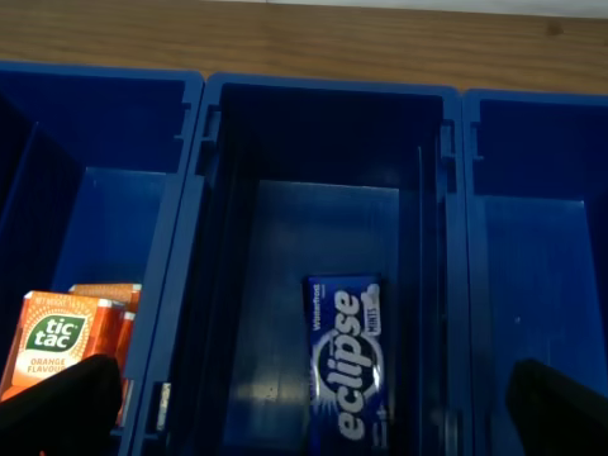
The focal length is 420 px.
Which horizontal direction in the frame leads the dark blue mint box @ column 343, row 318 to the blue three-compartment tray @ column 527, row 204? right
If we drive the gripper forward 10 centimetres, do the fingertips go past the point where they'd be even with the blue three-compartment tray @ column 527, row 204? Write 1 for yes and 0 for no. 0
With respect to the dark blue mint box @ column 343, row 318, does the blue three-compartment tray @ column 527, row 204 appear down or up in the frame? up
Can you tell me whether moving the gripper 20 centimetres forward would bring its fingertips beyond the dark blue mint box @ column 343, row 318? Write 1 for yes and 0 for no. 1
